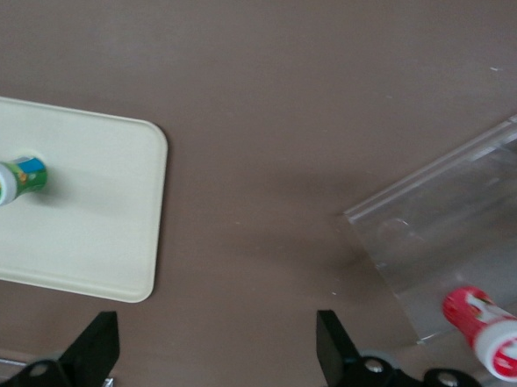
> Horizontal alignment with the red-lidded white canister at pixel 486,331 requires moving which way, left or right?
Right.
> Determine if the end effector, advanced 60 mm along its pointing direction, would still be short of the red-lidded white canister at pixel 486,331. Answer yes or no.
Yes.
